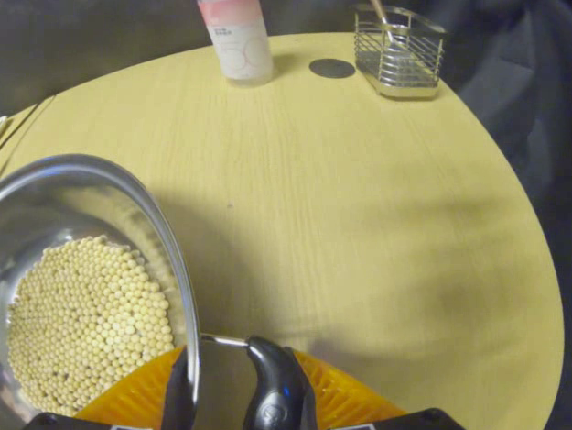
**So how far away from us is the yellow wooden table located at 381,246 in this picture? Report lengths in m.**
The camera is 0.201 m from the yellow wooden table located at 381,246.

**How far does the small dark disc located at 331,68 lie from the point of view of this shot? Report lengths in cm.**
It's about 33.1 cm away.

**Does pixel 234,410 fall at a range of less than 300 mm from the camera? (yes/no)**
yes

